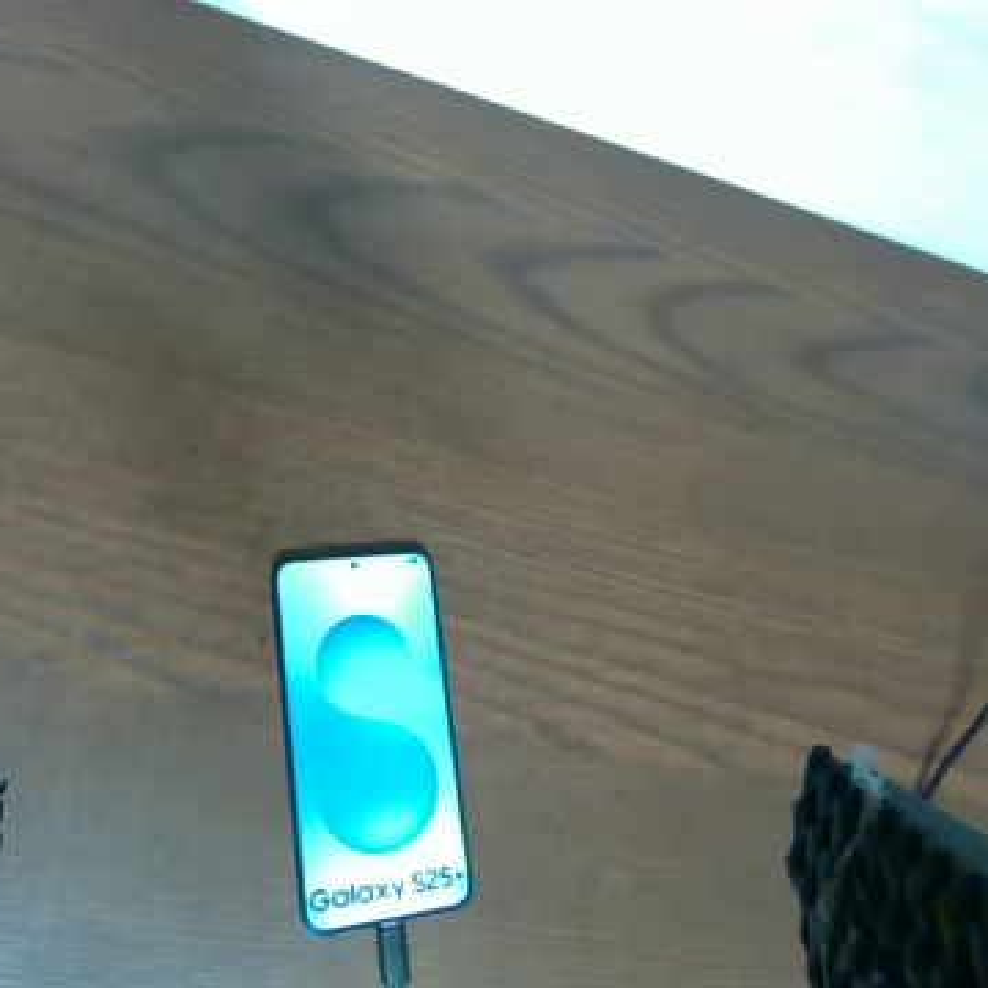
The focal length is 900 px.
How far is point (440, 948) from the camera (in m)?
0.385
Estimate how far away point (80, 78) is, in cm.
43.8
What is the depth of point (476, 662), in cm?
42.3
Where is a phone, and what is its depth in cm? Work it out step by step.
Pixel: (380, 824)
Endpoints: (355, 547), (388, 921)
Apparent size = sqrt((388 - 355)^2 + (921 - 547)^2) = 375 px
Physical size ≈ 16.1 cm
Depth = focal length * physical size / apparent size = 900 * 16.1 / 375 = 38.6 cm
